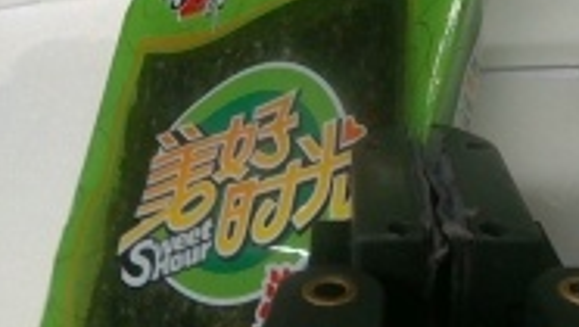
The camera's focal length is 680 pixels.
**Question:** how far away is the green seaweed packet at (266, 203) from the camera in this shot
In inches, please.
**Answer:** Its depth is about 4.6in.

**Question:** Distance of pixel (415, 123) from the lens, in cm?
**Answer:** Pixel (415, 123) sits about 10.4cm away.

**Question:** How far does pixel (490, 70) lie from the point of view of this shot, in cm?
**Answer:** Its depth is about 16.4cm.

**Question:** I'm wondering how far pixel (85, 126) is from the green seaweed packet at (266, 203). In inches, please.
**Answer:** That's roughly 5.3in.

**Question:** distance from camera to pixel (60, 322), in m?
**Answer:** Its depth is about 0.147m.

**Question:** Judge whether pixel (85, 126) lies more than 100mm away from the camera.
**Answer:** yes

